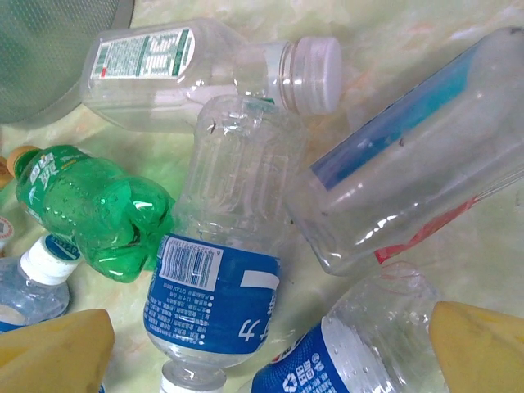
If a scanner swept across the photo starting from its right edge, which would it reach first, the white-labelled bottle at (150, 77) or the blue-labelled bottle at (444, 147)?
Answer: the blue-labelled bottle
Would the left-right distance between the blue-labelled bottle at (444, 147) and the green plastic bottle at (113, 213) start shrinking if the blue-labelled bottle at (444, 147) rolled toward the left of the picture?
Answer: yes
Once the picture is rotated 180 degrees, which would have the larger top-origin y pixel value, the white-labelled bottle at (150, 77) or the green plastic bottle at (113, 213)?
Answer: the white-labelled bottle
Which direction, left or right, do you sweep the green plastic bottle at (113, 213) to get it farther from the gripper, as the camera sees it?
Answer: left
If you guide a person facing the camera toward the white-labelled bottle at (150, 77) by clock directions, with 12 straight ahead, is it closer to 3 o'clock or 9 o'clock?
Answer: 3 o'clock
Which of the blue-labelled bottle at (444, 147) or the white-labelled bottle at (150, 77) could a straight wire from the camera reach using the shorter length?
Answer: the blue-labelled bottle
